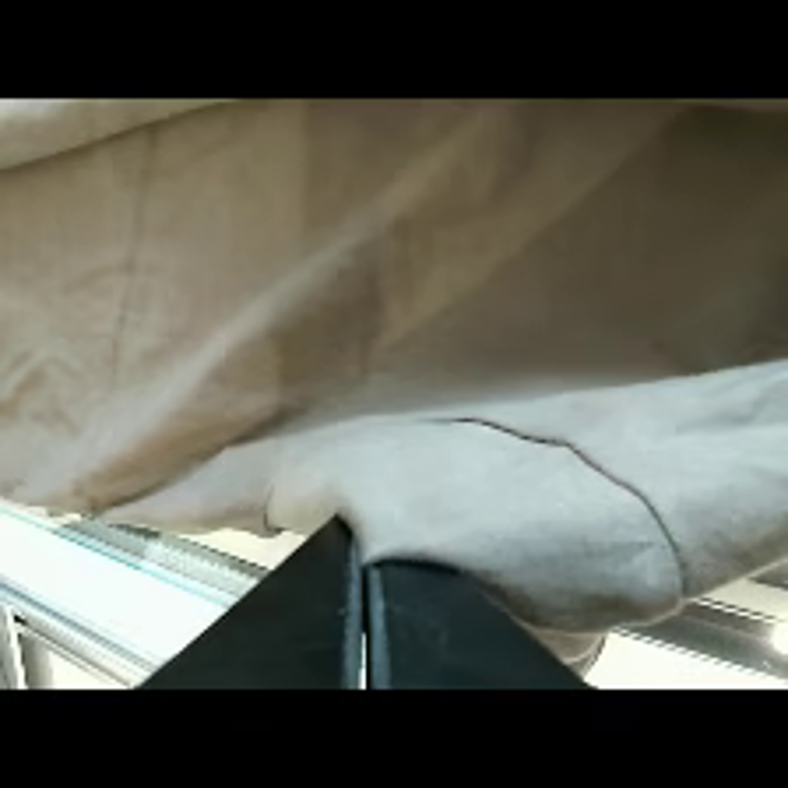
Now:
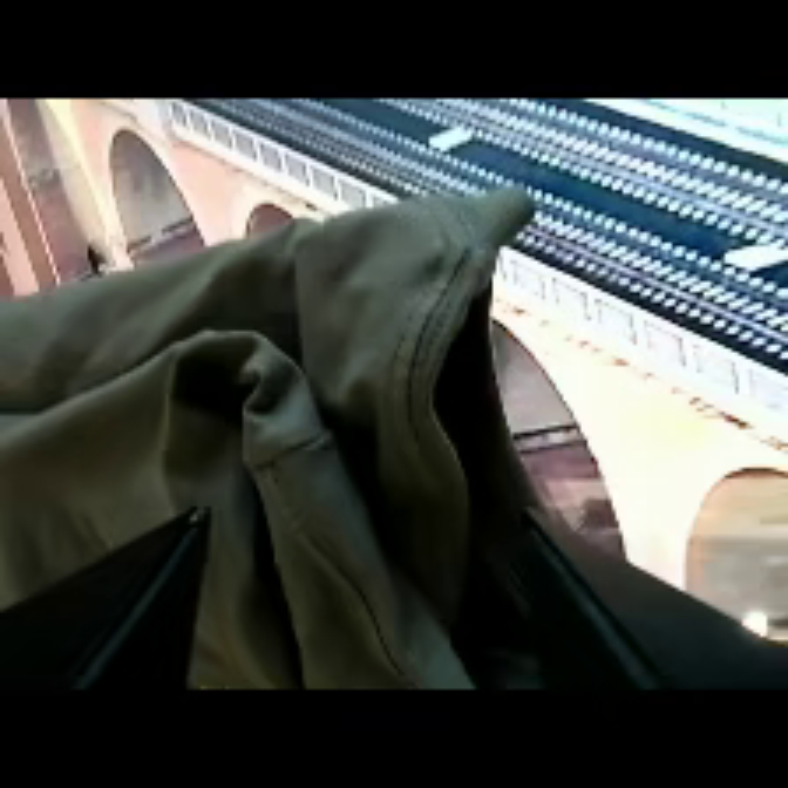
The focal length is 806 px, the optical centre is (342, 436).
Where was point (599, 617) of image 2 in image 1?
on the gripper
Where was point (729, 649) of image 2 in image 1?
on the gripper
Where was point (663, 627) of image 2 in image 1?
on the gripper
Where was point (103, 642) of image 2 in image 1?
on the gripper
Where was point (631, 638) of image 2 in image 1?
on the gripper
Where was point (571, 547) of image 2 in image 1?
on the gripper
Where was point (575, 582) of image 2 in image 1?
on the gripper
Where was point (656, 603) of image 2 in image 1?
on the gripper
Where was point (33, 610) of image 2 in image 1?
on the gripper
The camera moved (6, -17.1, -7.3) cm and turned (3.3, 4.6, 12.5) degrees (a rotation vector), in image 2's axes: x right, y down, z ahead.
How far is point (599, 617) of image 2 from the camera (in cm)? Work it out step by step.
In image 1: it moves with the camera, so can't triangulate
Estimated depth ≈ 12.5 cm
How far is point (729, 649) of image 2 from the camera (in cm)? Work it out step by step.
In image 1: it moves with the camera, so can't triangulate
Estimated depth ≈ 10.8 cm
